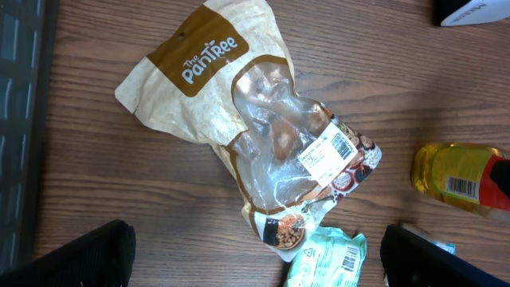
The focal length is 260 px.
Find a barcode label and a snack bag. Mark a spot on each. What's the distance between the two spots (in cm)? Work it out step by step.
Barcode label: at (460, 186), depth ≈ 22.3 cm
Snack bag: at (205, 91), depth ≈ 20.0 cm
Difference in the image plane ≈ 23.0 cm
Depth difference = 22.3 - 20.0 = 2.3 cm
Total distance = √(difference in the image plane² + depth difference²) = √(23.0² + 2.3²) = 23.1 cm
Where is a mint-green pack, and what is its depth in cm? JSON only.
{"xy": [330, 257], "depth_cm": 25.9}
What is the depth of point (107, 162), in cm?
23.7
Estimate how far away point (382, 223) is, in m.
0.29
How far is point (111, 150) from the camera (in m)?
0.24
